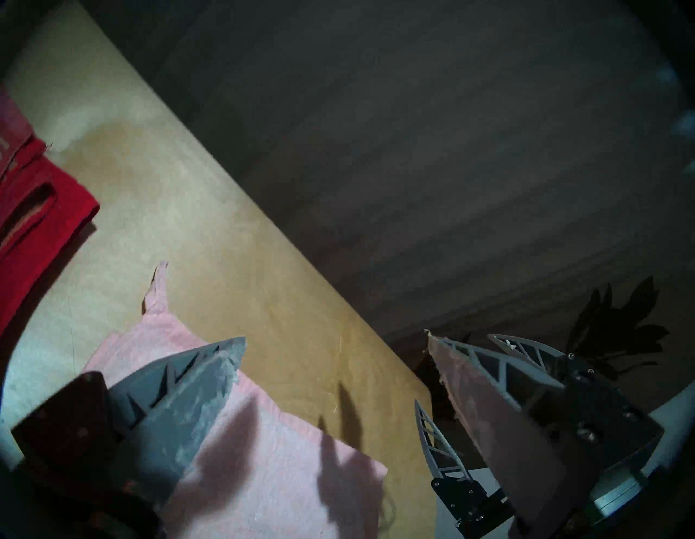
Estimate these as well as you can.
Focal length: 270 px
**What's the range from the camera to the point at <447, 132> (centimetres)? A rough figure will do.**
73 cm

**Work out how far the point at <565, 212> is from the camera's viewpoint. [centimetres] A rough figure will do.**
79 cm

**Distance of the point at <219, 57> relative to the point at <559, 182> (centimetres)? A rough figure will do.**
112 cm

